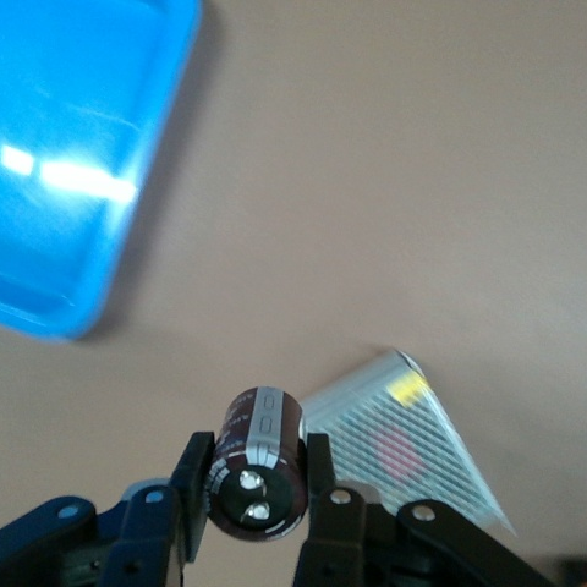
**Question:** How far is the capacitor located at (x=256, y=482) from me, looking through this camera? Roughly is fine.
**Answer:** 5 inches

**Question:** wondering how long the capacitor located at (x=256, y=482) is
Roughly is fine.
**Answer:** 2 inches

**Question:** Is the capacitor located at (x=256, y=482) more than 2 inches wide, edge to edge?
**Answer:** nope

